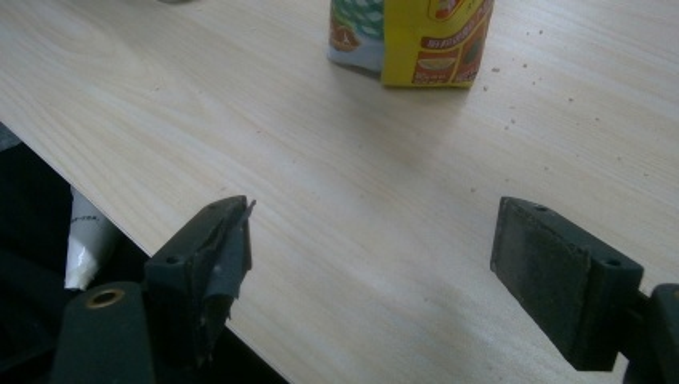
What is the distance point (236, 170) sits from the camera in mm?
159

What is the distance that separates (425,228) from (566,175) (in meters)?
0.07

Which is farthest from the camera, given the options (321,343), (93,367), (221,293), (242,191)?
(242,191)

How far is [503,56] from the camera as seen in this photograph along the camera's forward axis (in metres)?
0.19

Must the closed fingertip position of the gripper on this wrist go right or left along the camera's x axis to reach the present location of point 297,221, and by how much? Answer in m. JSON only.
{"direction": "left", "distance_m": 0.026}

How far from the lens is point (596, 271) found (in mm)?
64

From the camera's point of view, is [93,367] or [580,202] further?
[580,202]

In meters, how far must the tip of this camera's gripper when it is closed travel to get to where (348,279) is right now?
0.03

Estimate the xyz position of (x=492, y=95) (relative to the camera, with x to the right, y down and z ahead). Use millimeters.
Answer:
(76, -48, 173)

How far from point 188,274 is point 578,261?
0.07 meters

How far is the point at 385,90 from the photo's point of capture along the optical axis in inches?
6.98

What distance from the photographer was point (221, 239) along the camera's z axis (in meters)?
0.08

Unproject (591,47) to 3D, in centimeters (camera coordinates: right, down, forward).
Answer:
(13.7, -7.8, 18.7)

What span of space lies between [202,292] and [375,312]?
2.99 inches

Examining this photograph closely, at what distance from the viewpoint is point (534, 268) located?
0.08m

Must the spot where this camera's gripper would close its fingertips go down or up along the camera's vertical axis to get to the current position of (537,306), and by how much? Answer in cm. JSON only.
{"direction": "down", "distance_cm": 2.0}

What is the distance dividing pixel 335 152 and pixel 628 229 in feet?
0.41

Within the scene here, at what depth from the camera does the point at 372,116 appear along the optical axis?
0.17m

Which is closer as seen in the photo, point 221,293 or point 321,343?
point 221,293

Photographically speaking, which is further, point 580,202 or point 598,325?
point 580,202

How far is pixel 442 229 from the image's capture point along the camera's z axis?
14.0cm

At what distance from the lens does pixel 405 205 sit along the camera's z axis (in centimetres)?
14.6

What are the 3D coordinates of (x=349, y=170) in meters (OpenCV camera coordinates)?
(0.005, -0.009, 0.156)

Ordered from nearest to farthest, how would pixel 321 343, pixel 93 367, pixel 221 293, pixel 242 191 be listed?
pixel 93 367, pixel 221 293, pixel 321 343, pixel 242 191

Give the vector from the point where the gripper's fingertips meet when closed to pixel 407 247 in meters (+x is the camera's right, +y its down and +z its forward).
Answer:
(0.018, 0.015, 0.025)

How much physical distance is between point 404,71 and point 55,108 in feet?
0.60

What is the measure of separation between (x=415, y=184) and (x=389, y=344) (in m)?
0.07
